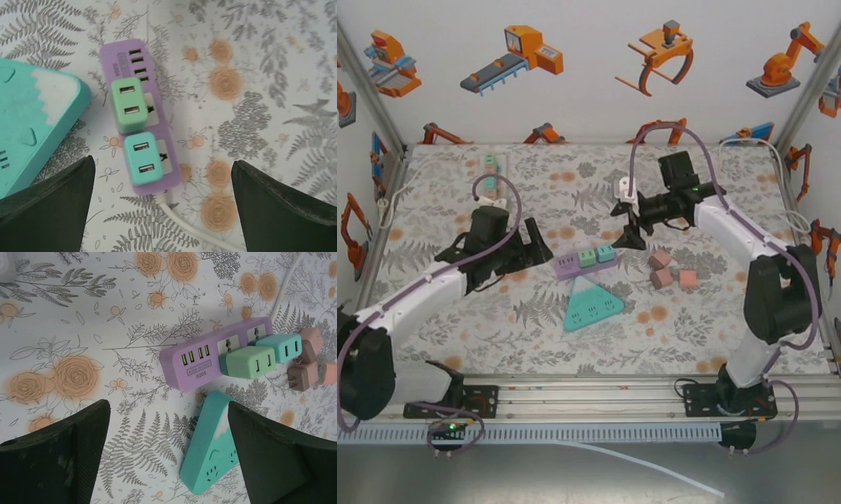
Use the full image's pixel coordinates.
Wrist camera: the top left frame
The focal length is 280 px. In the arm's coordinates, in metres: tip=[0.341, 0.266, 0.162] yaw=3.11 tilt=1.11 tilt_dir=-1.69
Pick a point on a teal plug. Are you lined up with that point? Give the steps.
Teal plug: at (141, 160)
Going straight down, the gripper lands at: (148, 175)
Error right in the image ≈ -0.006 m
Error up in the image ≈ 0.012 m
Image right, in the arm's axes = (cos(yaw), sin(yaw)) = (cos(3.11), sin(3.11)) = (-1.000, 0.032)
Image up, in the arm's axes = (-sin(yaw), cos(yaw)) = (-0.032, -1.000)
Move = error right * image right + error up * image up = -0.006 * (-1.000, 0.032) + 0.012 * (-0.032, -1.000) = (0.006, -0.012) m
Goal = tip + move = (0.341, 0.266) + (0.006, -0.012) = (0.347, 0.254) m
Length of the move = sqrt(0.006^2 + (-0.012)^2) = 0.013 m
Lined up (within 0.02 m)? 0.013 < 0.02, so yes
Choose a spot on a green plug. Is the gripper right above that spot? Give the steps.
Green plug: at (128, 106)
Going straight down, the gripper lands at: (148, 175)
Error right in the image ≈ -0.019 m
Error up in the image ≈ 0.055 m
Image right, in the arm's axes = (cos(yaw), sin(yaw)) = (cos(3.11), sin(3.11)) = (-1.000, 0.032)
Image up, in the arm's axes = (-sin(yaw), cos(yaw)) = (-0.032, -1.000)
Move = error right * image right + error up * image up = -0.019 * (-1.000, 0.032) + 0.055 * (-0.032, -1.000) = (0.017, -0.056) m
Goal = tip + move = (0.341, 0.266) + (0.017, -0.056) = (0.358, 0.210) m
Length of the move = sqrt(0.017^2 + (-0.056)^2) = 0.059 m
Lined up (within 0.02 m)? 0.059 >= 0.02, so no
